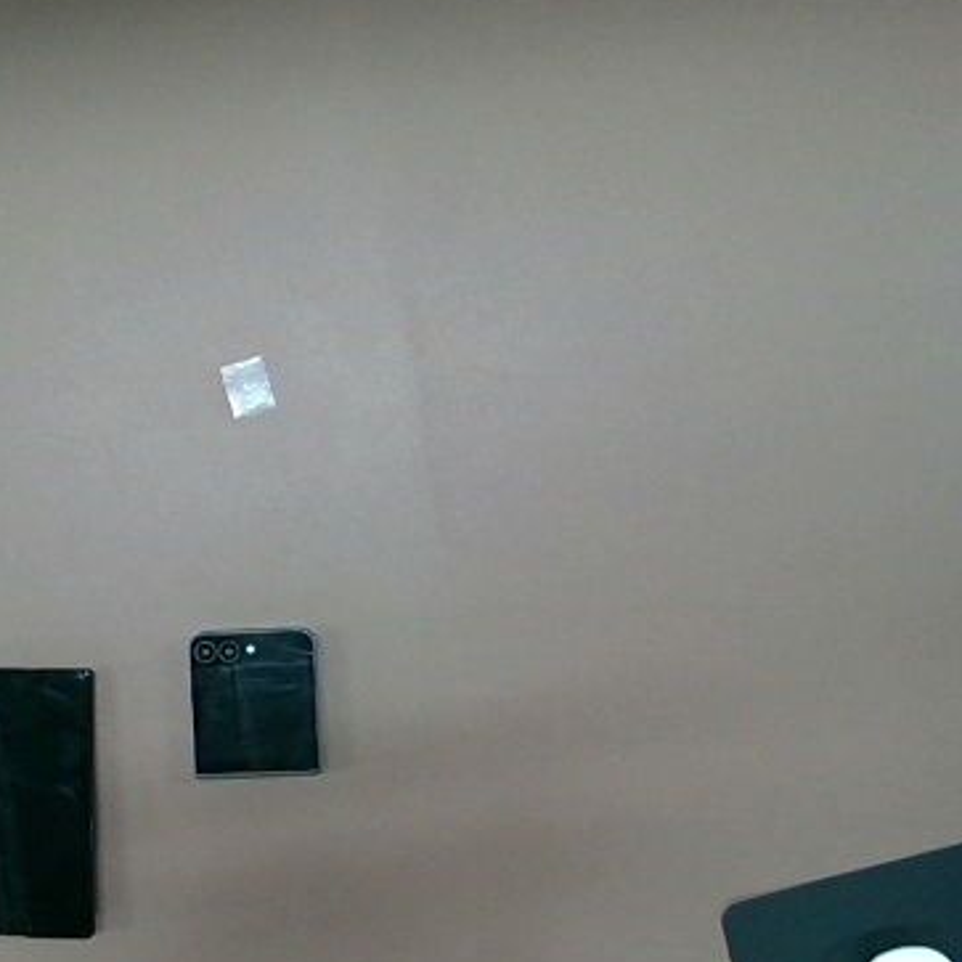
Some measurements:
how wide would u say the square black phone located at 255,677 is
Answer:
7.1 cm
